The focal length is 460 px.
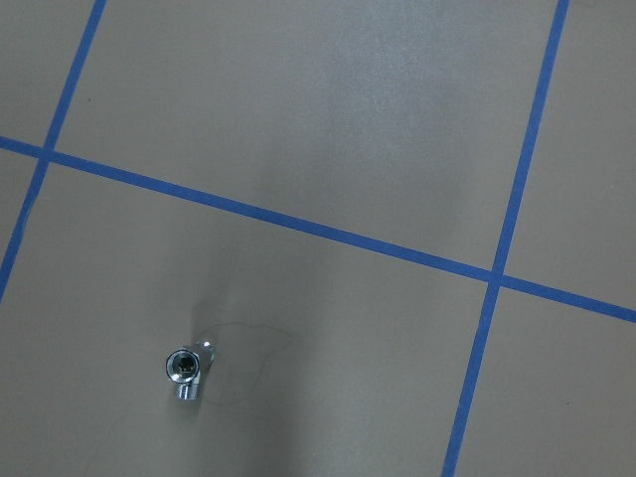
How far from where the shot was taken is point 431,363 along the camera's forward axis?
1.257ft

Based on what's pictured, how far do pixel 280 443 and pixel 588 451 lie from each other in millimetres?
254

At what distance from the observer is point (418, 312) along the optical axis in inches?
15.25

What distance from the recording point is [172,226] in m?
0.394

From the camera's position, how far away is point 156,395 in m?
0.380

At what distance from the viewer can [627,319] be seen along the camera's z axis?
387 mm

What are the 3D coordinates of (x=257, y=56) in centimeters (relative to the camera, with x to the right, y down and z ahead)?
(-5.4, -16.1, 40.9)

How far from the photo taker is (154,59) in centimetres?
40.9

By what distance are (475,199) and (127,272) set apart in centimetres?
30.5

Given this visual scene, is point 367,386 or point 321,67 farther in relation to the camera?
point 321,67

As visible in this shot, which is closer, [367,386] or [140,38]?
[367,386]

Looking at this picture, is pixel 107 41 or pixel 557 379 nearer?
pixel 557 379

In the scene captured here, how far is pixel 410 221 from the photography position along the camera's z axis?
1.295 feet

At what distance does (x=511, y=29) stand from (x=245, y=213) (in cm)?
28.9

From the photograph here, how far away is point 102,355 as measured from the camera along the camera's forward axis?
0.384 m

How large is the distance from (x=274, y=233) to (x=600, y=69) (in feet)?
1.066

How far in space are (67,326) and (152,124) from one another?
187 mm

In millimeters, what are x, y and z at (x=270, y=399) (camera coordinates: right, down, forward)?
(-39, 135, 380)

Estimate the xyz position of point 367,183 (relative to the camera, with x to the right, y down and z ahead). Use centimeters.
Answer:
(4.3, -4.6, 39.8)

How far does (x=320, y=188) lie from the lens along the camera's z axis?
1.304 feet
